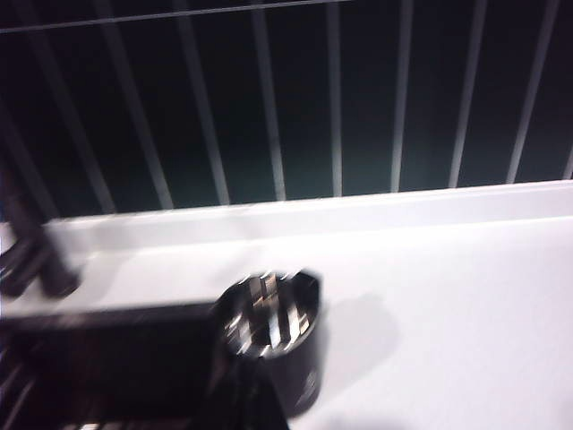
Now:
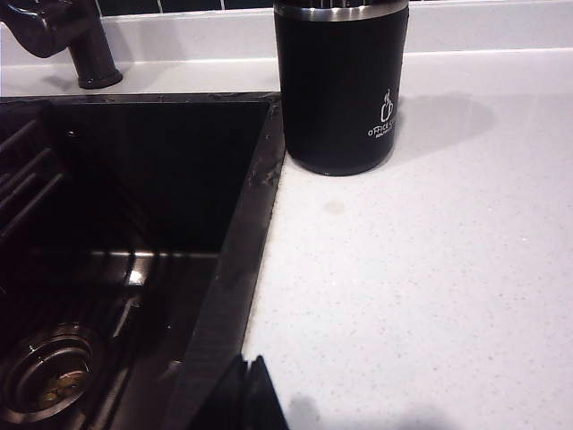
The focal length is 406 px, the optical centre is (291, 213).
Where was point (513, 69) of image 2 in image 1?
[415, 256]
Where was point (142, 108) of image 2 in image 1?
[103, 329]
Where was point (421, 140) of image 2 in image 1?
[342, 366]
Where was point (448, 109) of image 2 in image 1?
[363, 320]
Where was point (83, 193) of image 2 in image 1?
[51, 392]
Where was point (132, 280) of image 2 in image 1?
out of view
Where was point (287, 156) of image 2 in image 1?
hidden
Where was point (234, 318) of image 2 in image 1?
out of view
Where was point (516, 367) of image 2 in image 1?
out of view
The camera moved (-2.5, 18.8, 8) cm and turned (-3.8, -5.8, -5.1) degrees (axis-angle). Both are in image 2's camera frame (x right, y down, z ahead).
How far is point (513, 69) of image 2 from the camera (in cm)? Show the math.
In image 1: (415, 256)
Lens distortion: small
Without the rotation = (415, 256) rotated by (3.8, 5.8, 5.1) degrees = (457, 243)
Parallax in y = 243 - 69 = 174 px
Pixels from centre = 243 - 213 = 30 px
Depth = (focal length * move down - pixels from centre * move ahead) / parallax = (406 * 18.8 - 30 * 8) / 174 = (7632.8 - 240) / 174 = 7392.8 / 174 = 42.5 cm
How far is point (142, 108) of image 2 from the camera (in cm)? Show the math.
In image 1: (103, 329)
Lens distortion: small
Without the rotation = (103, 329) rotated by (3.8, 5.8, 5.1) degrees = (145, 282)
Parallax in y = 282 - 108 = 174 px
Pixels from centre = 282 - 213 = 69 px
Depth = (focal length * move down - pixels from centre * move ahead) / parallax = (406 * 18.8 - 69 * 8) / 174 = (7632.8 - 552) / 174 = 7080.8 / 174 = 40.7 cm
